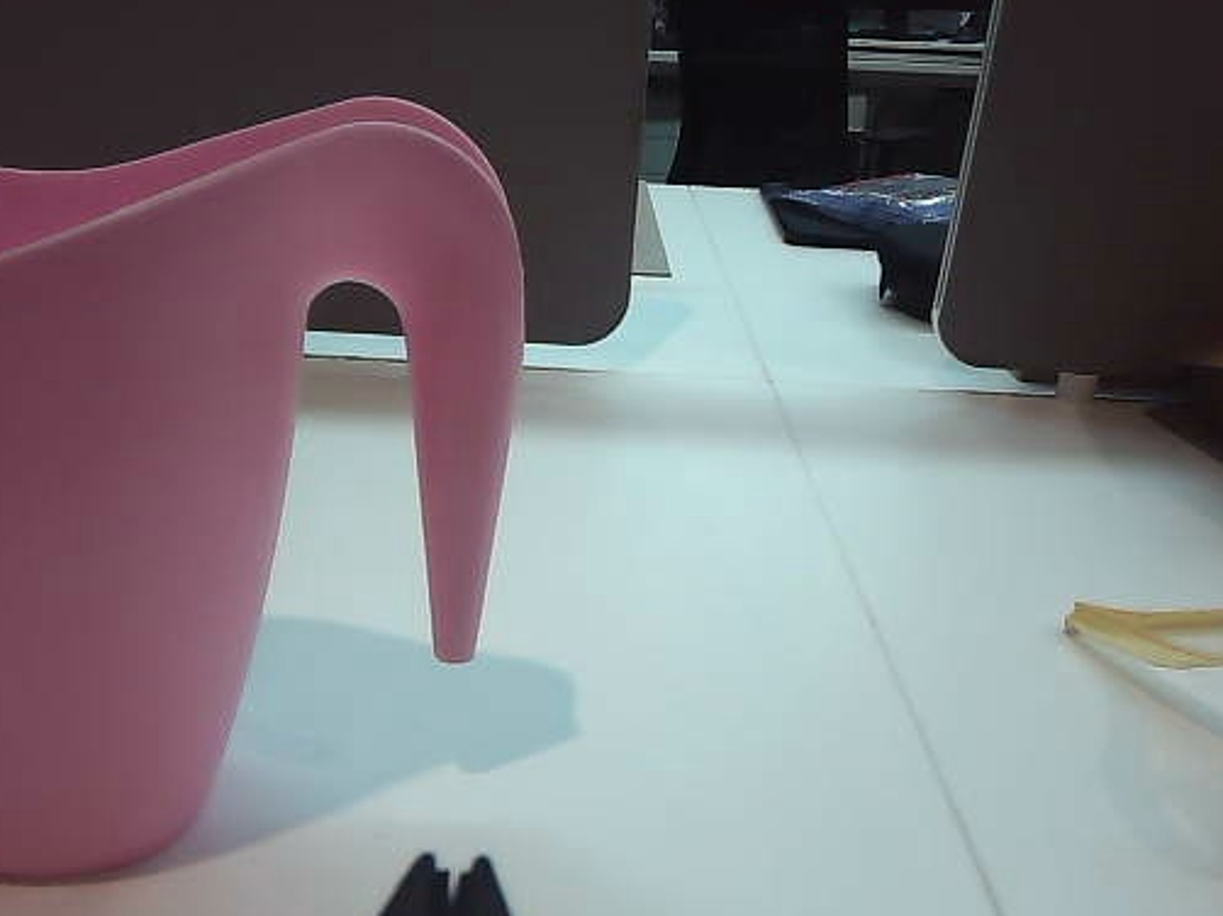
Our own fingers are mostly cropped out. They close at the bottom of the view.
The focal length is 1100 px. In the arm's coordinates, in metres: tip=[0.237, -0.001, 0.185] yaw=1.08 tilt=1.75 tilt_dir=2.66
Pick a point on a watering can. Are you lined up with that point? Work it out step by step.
Watering can: pixel (64, 551)
Where the gripper would land if lowered vertically: below the picture
Error right in the picture ~ -0.104 m
Error up in the picture ~ 0.148 m
Picture right, in the arm's axes = (cos(yaw), sin(yaw)) = (cos(1.08), sin(1.08)) = (0.471, 0.882)
Picture up, in the arm's axes = (-sin(yaw), cos(yaw)) = (-0.882, 0.471)
Move = error right * picture right + error up * picture up = -0.104 * (0.471, 0.882) + 0.148 * (-0.882, 0.471) = (-0.180, -0.022) m
Target = tip + move = (0.237, -0.001) + (-0.180, -0.022) = (0.057, -0.023) m
Distance to move = sqrt((-0.180)**2 + (-0.022)**2) = 0.181 m
Lined up (within 0.02 m)? 0.181 >= 0.02, so no
